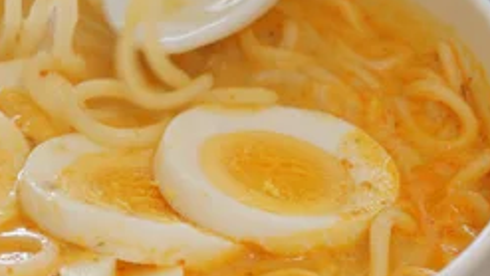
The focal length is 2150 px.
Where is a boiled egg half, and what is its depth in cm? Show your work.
Position in the image: (274, 175)
Endpoints: (155, 159), (397, 193)
Size in pixels = sqrt((397 - 155)^2 + (193 - 159)^2) = 244 px
Physical size: about 5.5 cm
Distance = focal length * physical size / size in pixels = 2150 * 5.5 / 244 = 48.5 cm
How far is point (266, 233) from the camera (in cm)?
46.3
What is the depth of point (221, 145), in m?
0.485
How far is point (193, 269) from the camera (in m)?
0.458
